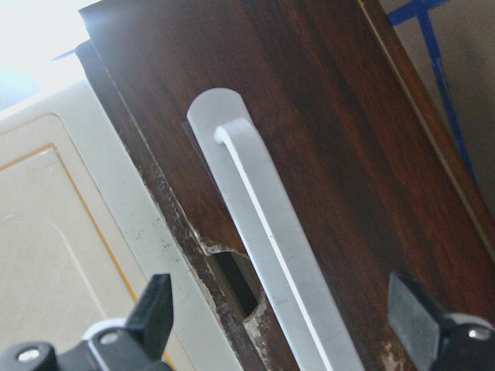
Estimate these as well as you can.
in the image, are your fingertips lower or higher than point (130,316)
higher

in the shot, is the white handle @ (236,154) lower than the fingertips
no

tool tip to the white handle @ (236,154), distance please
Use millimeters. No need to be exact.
61

